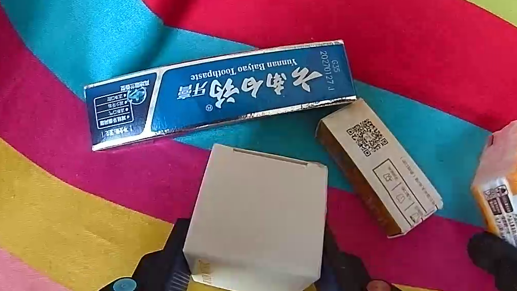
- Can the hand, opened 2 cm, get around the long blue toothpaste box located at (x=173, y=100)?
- No.
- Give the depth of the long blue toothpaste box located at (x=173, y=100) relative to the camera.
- ~5.7 in.
